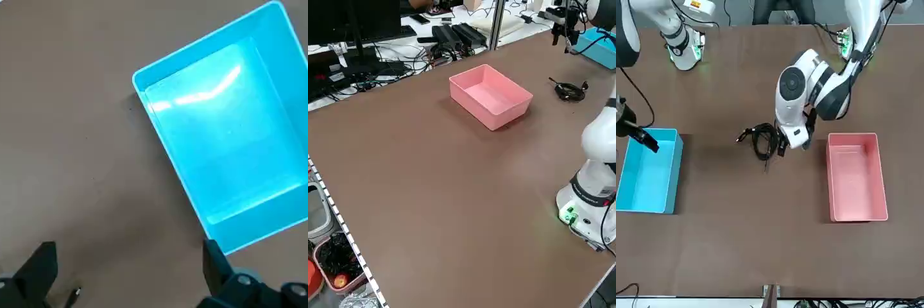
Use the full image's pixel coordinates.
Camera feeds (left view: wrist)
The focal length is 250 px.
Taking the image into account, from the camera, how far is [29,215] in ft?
1.661

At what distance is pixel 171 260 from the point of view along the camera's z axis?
504 millimetres

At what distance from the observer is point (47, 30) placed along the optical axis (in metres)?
0.471

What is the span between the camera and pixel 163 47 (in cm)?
46.6

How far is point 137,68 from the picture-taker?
471 millimetres

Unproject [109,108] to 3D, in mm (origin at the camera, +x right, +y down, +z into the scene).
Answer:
(-87, -88, 480)

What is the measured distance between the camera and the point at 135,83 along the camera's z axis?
0.381 metres

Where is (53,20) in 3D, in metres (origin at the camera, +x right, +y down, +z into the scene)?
(-0.193, -0.256, 0.469)

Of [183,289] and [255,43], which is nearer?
[255,43]

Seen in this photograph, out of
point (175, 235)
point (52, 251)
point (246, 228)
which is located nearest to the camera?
point (52, 251)

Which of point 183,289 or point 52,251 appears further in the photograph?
point 183,289

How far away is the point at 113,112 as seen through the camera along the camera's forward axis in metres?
0.481

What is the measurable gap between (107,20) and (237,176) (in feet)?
1.269

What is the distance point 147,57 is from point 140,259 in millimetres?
401

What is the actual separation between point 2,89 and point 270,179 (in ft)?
1.819

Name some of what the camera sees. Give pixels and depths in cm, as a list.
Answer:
- blue box (241, 155): 47.8 cm

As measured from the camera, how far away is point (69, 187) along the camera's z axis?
498mm

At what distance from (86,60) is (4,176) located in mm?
289
